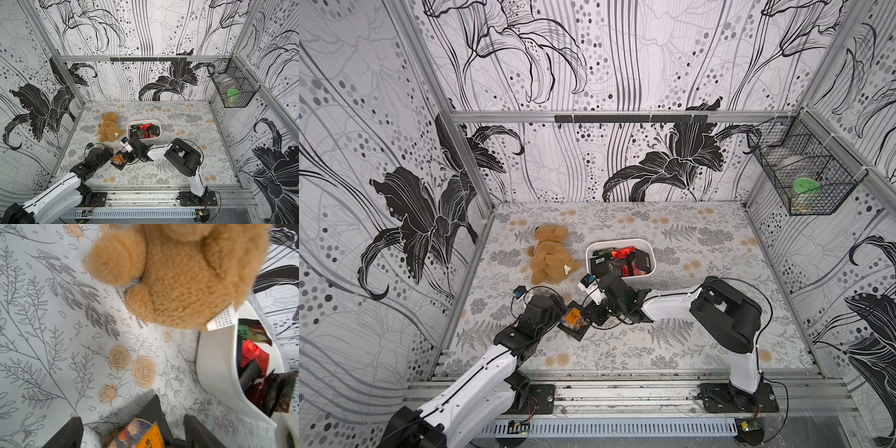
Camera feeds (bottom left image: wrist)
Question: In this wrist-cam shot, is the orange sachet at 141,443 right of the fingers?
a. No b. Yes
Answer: b.

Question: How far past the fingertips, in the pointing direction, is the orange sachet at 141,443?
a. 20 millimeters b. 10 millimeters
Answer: a.

